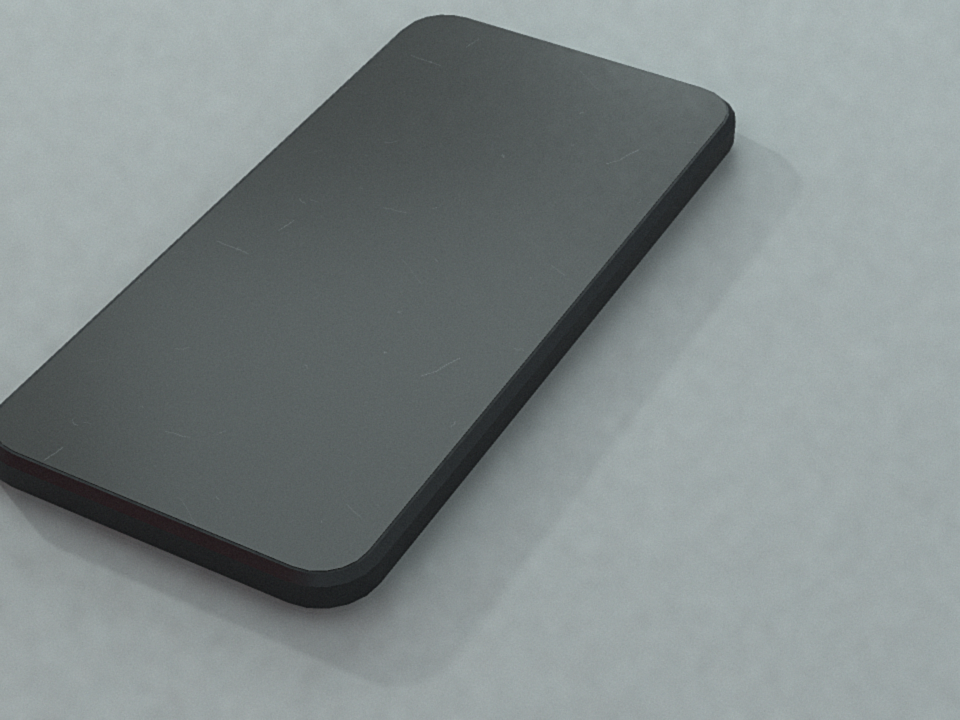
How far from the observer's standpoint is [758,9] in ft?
1.659

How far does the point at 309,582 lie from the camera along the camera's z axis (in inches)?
14.26

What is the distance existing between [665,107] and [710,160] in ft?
0.056

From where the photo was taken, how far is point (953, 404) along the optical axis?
0.405 metres

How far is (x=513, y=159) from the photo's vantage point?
448 millimetres

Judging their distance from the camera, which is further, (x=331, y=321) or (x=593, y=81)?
(x=593, y=81)

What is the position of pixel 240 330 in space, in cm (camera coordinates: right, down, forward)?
(-4.3, -0.5, 40.8)

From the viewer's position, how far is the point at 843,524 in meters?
0.382

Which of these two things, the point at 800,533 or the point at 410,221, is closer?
the point at 800,533

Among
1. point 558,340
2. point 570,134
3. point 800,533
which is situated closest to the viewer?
point 800,533

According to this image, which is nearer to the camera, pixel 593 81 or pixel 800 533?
pixel 800 533

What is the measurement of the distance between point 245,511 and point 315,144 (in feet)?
0.342

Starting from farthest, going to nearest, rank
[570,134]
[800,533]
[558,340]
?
[570,134] > [558,340] > [800,533]

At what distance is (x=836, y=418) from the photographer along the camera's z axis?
0.402 m

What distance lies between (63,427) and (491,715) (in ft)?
0.305

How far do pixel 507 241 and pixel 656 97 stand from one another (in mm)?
57

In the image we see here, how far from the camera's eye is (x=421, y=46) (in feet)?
1.572

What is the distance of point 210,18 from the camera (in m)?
0.503

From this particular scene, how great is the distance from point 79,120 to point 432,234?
0.295 ft

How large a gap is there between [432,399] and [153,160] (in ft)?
0.332

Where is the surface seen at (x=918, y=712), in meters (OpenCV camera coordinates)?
(0.068, 0.055, 0.351)

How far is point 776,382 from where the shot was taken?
410mm

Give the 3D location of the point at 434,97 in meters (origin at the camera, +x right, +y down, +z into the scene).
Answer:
(-0.009, -0.054, 0.465)
